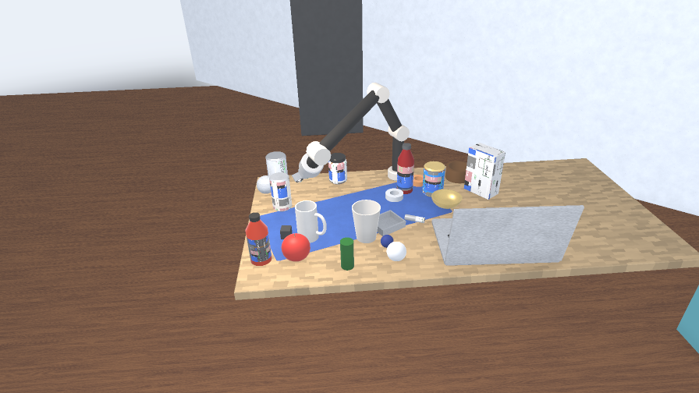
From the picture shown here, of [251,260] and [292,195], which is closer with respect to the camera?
[251,260]

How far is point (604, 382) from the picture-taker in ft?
6.321

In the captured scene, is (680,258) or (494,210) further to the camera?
(680,258)

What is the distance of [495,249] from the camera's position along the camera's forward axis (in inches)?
48.72

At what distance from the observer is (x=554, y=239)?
47.87 inches

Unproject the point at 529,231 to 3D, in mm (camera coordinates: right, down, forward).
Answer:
(478, 92, 1193)

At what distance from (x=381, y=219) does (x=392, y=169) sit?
0.983 ft

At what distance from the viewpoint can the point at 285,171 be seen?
1683mm

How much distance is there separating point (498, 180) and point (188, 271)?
1.864 metres

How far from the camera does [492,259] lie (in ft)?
4.141

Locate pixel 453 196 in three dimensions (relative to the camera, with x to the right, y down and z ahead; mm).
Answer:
(364, 1, 1568)

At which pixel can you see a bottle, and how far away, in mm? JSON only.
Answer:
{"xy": [258, 241], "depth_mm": 1251}

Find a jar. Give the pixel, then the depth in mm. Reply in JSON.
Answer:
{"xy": [338, 168], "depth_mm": 1653}

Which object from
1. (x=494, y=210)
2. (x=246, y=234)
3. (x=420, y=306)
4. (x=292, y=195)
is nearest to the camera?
(x=494, y=210)

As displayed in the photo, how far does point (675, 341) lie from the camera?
82.73 inches

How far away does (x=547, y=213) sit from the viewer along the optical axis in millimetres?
1152

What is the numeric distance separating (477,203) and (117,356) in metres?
1.782

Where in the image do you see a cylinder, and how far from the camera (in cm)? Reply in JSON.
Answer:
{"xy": [347, 253], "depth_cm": 124.0}

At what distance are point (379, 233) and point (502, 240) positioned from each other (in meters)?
0.376

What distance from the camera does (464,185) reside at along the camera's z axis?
1.637 metres
